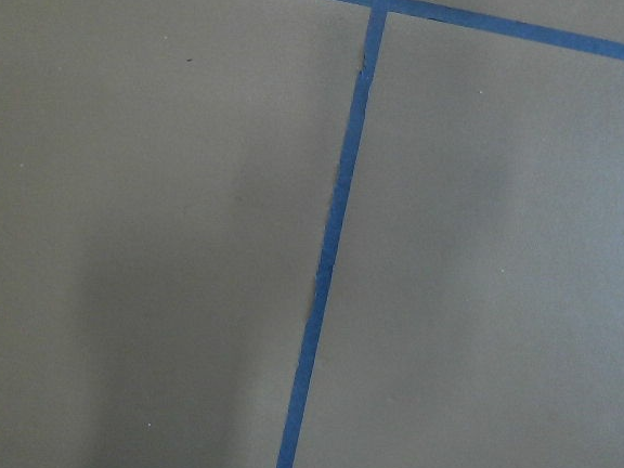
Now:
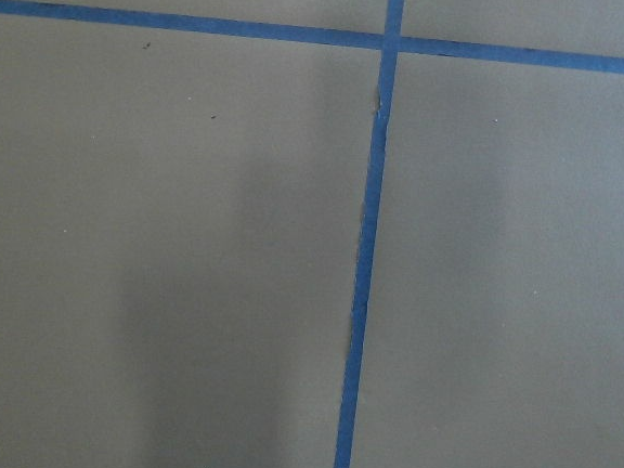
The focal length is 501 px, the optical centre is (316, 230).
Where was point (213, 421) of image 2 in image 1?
[164, 376]
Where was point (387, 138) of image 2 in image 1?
[368, 99]
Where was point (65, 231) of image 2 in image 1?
[22, 165]
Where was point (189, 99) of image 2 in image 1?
[165, 38]
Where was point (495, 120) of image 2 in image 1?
[479, 92]
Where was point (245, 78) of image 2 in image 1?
[226, 22]
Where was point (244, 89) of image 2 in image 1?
[224, 33]
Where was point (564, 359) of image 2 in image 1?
[525, 339]
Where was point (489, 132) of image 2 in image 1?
[472, 104]
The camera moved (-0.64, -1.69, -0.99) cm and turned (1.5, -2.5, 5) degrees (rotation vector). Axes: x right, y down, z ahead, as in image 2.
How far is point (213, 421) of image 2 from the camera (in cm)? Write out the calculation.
Same point in image 1: (164, 376)
Lens distortion: small
Corrected for the turn = (164, 376) rotated by (-1.5, 2.5, -5) degrees = (200, 400)
Disparity in y = 400 - 421 = -21 px
Pixels from centre = 400 - 230 = 170 px
Depth = (focal length * move down - pixels from centre * move ahead) / disparity = (501 * (-1.69) - 170 * (-0.99)) / (-21) = (-846.69 - (-168.3)) / (-21) = -678.39 / (-21) = 32.3 cm
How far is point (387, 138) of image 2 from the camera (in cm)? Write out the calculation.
Same point in image 1: (368, 99)
Lens distortion: small
Corrected for the turn = (368, 99) rotated by (-1.5, 2.5, -5) degrees = (379, 107)
Disparity in y = 107 - 138 = -31 px
Pixels from centre = 107 - 230 = -123 px
Depth = (focal length * move down - pixels from centre * move ahead) / disparity = (501 * (-1.69) - (-123) * (-0.99)) / (-31) = (-846.69 - 121.77) / (-31) = -968.46 / (-31) = 31.2 cm
